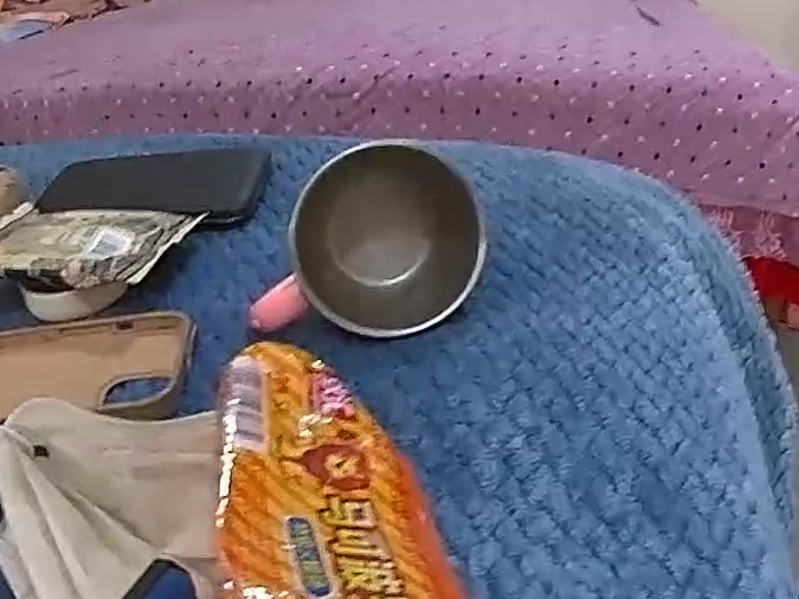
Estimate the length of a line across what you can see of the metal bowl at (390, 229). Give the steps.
Actual size: about 8.0 cm
Edge pixels: (368, 143), (408, 335)
Size in the image = sqrt((408 - 368)^2 + (335 - 143)^2) = 196 px
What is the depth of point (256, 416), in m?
0.214
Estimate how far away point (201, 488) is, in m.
0.193
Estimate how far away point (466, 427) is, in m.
0.255
